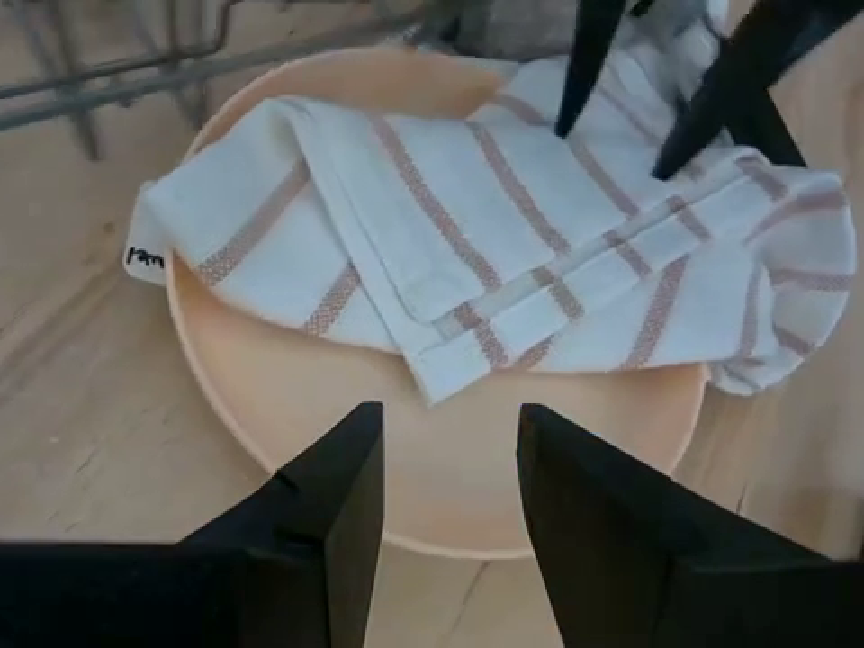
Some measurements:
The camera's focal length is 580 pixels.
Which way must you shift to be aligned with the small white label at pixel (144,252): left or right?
To grasp the small white label at pixel (144,252), the jaws have to slide left.
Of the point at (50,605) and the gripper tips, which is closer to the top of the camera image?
The gripper tips are closer to the top edge than the point at (50,605).
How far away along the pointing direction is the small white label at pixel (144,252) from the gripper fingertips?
The approach depth from the fingertips to the small white label at pixel (144,252) is about 9.1cm.
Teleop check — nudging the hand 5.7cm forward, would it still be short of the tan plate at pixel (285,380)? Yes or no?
Yes.
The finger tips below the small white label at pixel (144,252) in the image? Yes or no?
Yes.
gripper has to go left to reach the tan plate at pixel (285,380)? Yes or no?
Yes.
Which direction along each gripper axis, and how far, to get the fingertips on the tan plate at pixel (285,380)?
The fingertips will meet the tan plate at pixel (285,380) after a gripper-frame move of 4.3cm to the left, 3.1cm down and 8.8cm forward.
